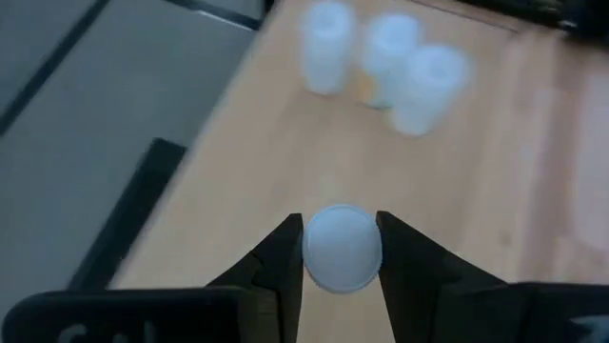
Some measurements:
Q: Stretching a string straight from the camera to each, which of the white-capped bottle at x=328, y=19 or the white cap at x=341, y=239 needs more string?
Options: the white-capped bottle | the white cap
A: the white-capped bottle
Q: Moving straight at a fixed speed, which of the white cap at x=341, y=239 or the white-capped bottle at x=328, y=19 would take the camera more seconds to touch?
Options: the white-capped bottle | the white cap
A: the white-capped bottle
